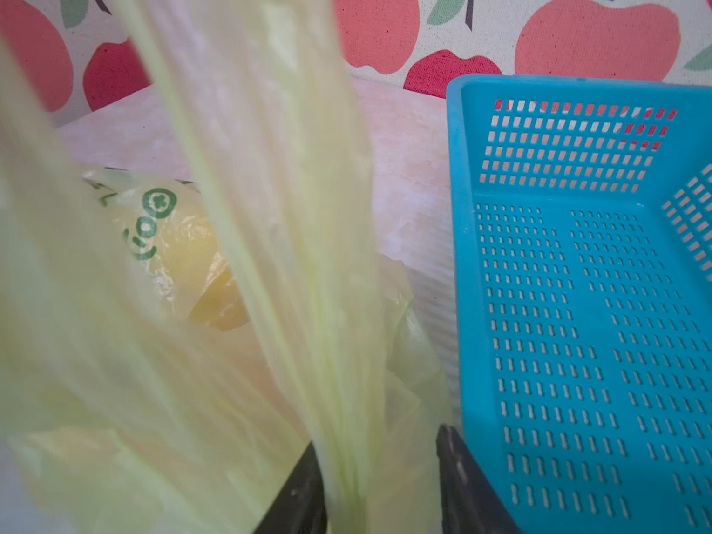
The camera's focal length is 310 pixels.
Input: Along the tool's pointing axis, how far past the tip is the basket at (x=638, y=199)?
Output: 27.3 cm
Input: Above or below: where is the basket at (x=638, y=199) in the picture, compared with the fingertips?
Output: Above
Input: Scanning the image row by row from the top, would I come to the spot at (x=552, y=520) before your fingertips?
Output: No
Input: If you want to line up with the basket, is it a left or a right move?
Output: Right
